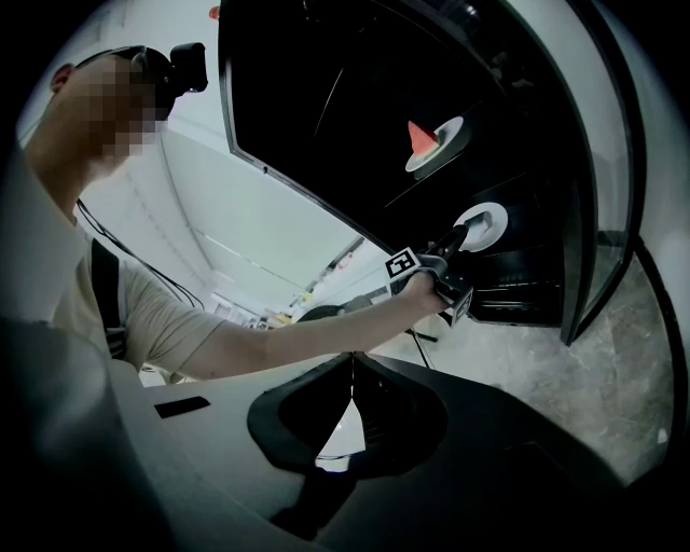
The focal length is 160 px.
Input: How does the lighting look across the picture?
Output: It is uneven, with a bright room in the background and deep shadow around the edges and inside the dark cabinet.
Input: How far is point (333, 249) from me, looking through this camera, in meters? Roughly is fine.
Output: About 1.4 m.
Input: Point (303, 236) is how far from the camera, in meters? Roughly is fine.
Output: About 1.3 m.
Input: What distance is point (432, 163) from the camera at, in meters? Roughly is fine.
Output: About 0.2 m.
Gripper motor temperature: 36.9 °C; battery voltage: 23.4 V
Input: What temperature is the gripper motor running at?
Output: The gripper motor is at 36.9 °C.
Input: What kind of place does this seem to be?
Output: An indoor room with pale walls
Input: Check whether point (311, 260) lies at a greater depth than the white plate at (497, 222). Return a boolean.
Output: True
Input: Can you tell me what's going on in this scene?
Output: A person in a light short-sleeved shirt, wearing a device on their head, reaches toward a dark, open, fridge-like cabinet with a handheld tool that has a black-and-white marker on it. Two pale plates are inside, one with a red wedge that looks like watermelon and the other with a grey block-like object. The person's face is pixelated.
